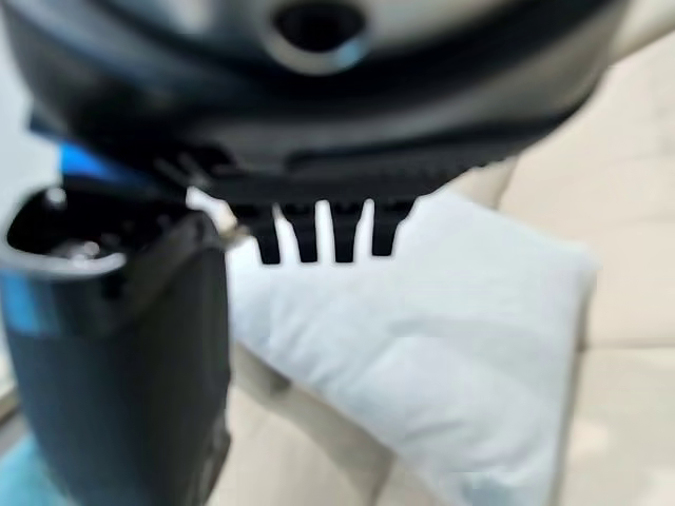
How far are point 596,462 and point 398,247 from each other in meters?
0.231

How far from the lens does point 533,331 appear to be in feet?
0.967

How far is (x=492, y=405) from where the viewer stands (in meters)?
0.251

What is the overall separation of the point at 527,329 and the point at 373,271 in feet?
0.490

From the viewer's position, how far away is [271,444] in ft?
1.129

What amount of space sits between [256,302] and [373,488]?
0.805 feet

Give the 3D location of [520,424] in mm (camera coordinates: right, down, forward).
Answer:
(143, 125, 250)

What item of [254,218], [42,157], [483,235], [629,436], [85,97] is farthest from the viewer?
[42,157]

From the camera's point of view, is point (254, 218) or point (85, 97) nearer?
point (85, 97)

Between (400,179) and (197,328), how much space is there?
6.7 centimetres

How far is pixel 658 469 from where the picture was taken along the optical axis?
8.21 inches

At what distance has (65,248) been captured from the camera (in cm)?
6.4

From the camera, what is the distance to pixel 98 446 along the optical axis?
76 mm

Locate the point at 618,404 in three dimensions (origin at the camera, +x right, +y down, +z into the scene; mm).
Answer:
(229, 114, 259)

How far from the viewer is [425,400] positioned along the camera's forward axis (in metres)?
0.252

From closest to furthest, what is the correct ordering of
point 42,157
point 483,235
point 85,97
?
point 85,97 → point 483,235 → point 42,157

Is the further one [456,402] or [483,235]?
[483,235]

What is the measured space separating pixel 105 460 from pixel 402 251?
0.940 feet

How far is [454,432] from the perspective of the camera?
24.2 cm

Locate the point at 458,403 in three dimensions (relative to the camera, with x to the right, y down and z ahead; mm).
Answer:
(94, 108, 248)

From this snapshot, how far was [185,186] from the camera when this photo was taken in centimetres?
6.7

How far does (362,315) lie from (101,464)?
22.4 centimetres

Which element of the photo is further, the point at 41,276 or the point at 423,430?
the point at 423,430
